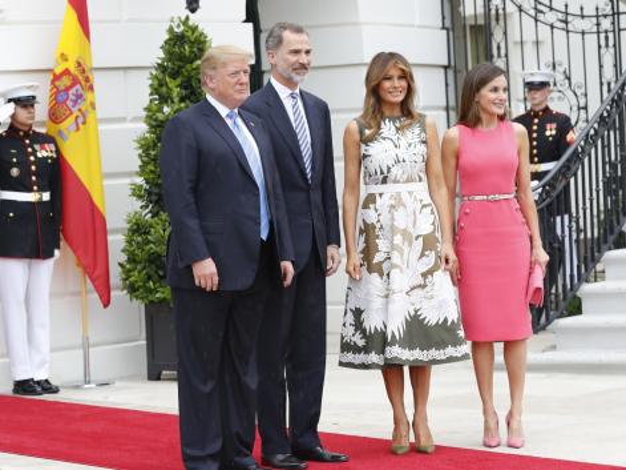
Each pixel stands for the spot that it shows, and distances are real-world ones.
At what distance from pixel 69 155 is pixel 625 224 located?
3667 mm

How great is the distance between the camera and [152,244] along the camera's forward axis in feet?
36.0

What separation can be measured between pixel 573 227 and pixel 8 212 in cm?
383

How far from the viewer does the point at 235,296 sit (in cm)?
715

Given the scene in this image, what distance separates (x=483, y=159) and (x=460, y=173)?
15cm

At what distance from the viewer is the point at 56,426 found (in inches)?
360

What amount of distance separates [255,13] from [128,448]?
5892 millimetres

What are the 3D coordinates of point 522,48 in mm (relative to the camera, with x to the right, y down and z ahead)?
(1799, -1595, 14813)

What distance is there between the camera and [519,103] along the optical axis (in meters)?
15.4

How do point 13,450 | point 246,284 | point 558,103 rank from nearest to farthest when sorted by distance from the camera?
point 246,284, point 13,450, point 558,103

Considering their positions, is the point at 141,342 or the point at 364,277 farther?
the point at 141,342

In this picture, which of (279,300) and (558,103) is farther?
(558,103)

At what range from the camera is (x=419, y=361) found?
754 cm

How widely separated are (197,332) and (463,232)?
1.52m

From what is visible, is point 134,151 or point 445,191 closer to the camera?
point 445,191

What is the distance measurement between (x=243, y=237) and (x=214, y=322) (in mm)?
373

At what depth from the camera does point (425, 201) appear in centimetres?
769

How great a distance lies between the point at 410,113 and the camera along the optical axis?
7.72 metres

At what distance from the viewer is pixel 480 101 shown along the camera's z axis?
797 cm

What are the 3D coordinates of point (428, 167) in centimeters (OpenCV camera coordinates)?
(52, -30, 772)

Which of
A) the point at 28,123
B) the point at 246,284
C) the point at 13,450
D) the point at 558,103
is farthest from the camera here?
the point at 558,103

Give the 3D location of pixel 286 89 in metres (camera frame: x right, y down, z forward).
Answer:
(-0.12, -0.64, 7.64)

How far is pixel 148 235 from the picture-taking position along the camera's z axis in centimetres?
1104
